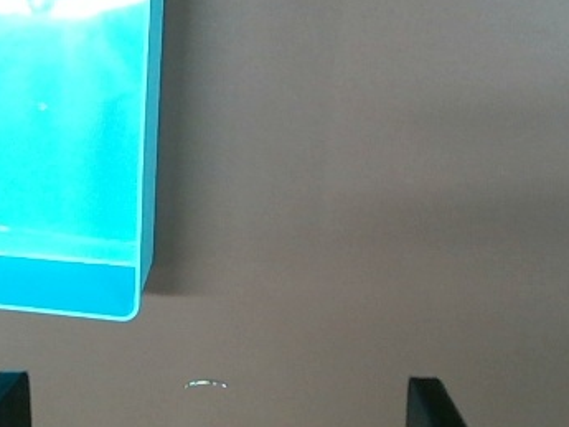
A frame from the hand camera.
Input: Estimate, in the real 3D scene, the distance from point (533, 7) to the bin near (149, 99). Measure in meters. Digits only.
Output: 0.350
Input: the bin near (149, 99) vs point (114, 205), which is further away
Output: point (114, 205)
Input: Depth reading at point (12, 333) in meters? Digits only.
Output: 0.654
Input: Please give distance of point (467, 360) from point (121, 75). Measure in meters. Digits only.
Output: 0.442
